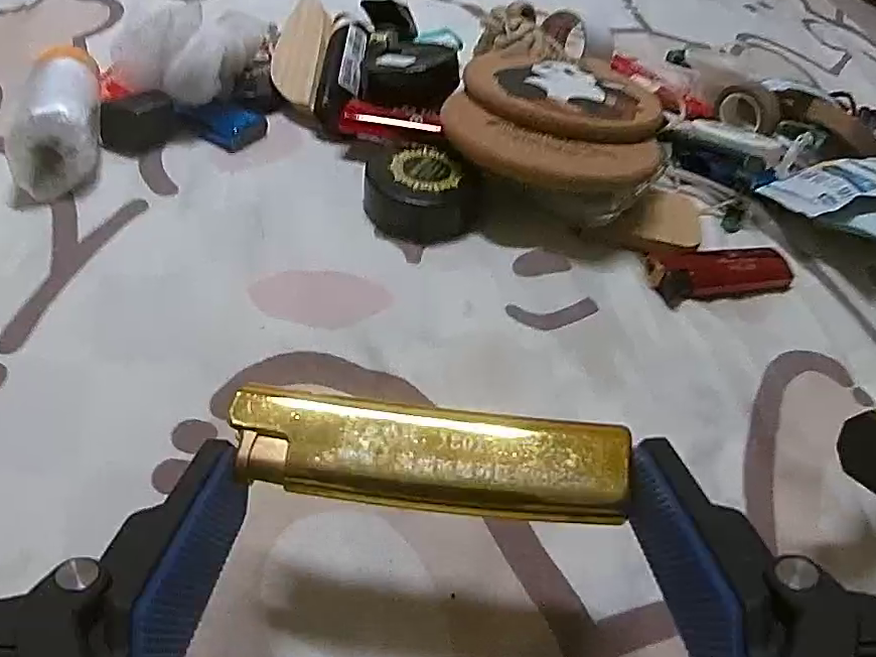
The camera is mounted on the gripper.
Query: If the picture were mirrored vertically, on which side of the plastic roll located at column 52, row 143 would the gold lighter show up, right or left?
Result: right
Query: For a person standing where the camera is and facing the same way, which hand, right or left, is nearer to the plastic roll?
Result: left
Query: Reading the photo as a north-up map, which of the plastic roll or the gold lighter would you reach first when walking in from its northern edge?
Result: the plastic roll
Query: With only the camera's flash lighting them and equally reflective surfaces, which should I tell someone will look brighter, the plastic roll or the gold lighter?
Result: the gold lighter
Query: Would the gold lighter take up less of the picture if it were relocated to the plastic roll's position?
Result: yes
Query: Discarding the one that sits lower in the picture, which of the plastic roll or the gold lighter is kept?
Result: the plastic roll
